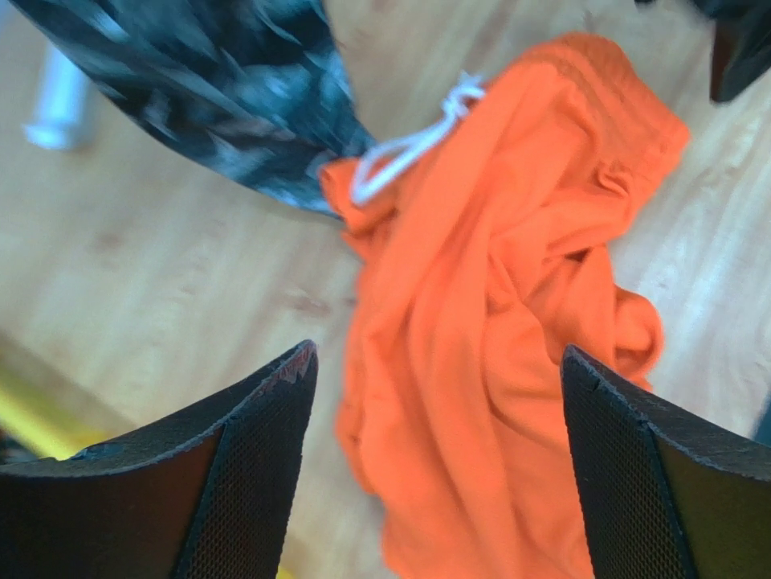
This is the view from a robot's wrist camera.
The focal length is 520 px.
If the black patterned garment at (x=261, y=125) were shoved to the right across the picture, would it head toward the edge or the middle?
The middle.
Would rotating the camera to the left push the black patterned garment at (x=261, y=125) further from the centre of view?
No.
